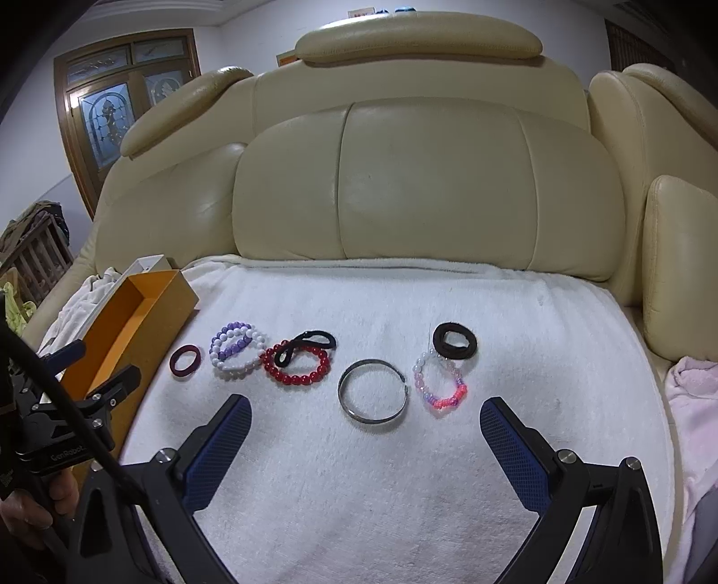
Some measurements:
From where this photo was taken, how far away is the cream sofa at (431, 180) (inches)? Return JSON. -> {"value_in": 12.7}
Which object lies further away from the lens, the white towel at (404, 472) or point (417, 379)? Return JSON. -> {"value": "point (417, 379)"}
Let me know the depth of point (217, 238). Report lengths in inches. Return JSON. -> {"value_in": 19.0}
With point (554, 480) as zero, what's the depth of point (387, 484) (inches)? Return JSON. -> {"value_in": 4.8}
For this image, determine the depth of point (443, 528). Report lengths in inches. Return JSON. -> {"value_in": 5.7}
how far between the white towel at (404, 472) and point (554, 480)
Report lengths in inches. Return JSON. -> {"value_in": 5.8}
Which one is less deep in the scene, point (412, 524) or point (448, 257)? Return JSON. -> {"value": "point (412, 524)"}
